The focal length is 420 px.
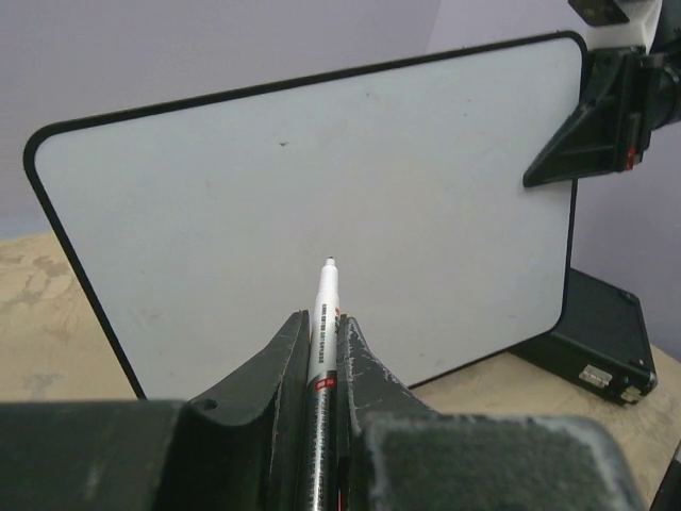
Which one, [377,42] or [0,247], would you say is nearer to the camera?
[0,247]

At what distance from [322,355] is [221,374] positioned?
0.856ft

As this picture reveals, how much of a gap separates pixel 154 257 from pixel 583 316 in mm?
554

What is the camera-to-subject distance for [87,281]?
0.269 metres

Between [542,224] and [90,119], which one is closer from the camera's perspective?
[90,119]

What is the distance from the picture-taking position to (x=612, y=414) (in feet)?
1.720

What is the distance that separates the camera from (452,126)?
0.319 meters

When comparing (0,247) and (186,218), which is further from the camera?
(0,247)

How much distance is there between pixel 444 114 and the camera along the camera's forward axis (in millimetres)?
312

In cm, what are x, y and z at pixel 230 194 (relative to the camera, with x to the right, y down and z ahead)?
(-7.9, -4.4, 28.0)

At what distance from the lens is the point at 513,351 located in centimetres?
57.0

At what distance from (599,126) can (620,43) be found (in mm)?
67

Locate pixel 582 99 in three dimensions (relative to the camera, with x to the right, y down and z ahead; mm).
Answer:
(196, -133, 343)

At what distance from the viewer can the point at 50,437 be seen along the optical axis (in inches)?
1.27

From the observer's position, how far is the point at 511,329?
449 mm

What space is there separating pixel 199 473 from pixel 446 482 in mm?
19

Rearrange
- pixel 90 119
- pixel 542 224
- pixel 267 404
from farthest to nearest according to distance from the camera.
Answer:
1. pixel 542 224
2. pixel 90 119
3. pixel 267 404

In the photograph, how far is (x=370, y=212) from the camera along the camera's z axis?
327 millimetres

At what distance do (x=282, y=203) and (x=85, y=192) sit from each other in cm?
12.2

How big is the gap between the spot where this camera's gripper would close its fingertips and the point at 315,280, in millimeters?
186

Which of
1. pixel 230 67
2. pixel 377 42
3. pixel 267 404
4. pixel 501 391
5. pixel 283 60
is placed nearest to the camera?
pixel 267 404

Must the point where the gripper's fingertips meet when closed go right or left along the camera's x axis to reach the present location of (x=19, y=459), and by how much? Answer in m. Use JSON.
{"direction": "left", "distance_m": 0.017}

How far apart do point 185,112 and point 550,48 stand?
0.899ft

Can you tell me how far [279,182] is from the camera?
0.952ft

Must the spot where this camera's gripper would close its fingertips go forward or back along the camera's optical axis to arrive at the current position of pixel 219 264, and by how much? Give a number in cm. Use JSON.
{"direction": "forward", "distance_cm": 14.9}

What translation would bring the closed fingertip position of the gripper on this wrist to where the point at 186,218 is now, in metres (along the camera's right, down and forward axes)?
(-0.099, -0.051, 0.127)

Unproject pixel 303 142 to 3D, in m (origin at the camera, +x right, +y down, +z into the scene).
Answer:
(-0.030, -0.080, 0.285)
